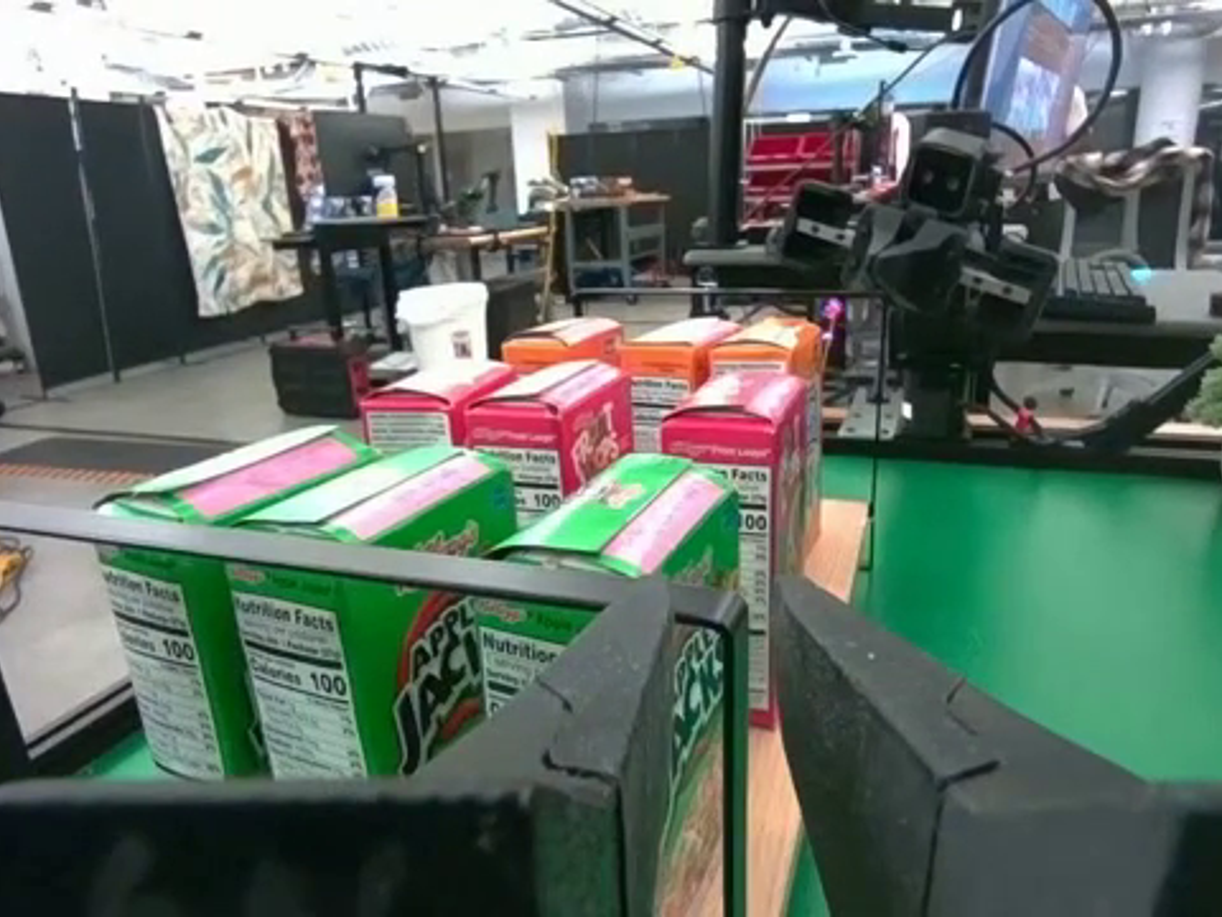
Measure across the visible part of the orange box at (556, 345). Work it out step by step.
True span ≈ 6.4 cm
Edges: (502, 350), (618, 340)
Span in pixels = √((618 − 502)² + (350 − 340)²) = 116 px
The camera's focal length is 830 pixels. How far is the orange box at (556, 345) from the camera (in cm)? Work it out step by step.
Depth = focal length × true span ÷ span in pixels = 830 × 6.4 ÷ 116 = 45.8 cm
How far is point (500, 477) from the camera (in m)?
0.243
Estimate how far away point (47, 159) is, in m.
4.707
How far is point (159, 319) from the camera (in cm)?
542.3
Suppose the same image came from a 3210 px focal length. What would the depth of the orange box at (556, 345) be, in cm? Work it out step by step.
Depth = focal length × true span ÷ span in pixels = 3210 × 6.4 ÷ 116 = 177.1 cm
